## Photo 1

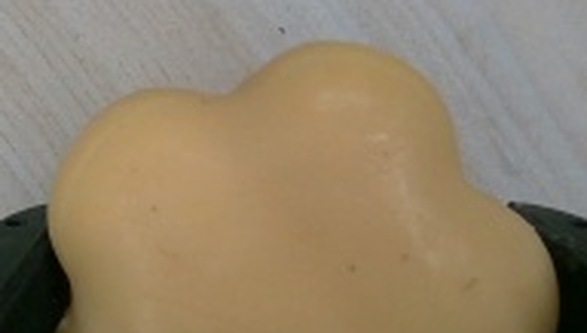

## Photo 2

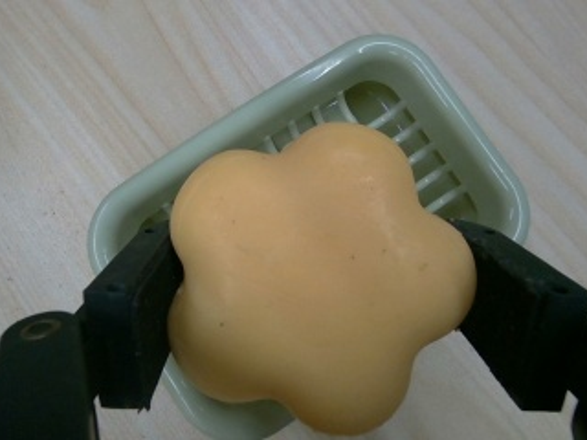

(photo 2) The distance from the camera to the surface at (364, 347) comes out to 7.1 centimeters.
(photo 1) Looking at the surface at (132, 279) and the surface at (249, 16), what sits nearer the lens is the surface at (132, 279).
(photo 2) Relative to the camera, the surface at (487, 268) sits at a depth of 8.0 centimeters.
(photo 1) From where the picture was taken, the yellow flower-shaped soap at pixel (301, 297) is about 7.2 centimeters away.
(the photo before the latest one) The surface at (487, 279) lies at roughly 7.5 centimeters from the camera.
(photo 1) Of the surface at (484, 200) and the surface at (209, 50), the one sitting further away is the surface at (209, 50).
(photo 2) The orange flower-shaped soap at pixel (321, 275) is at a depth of 7.2 centimeters.
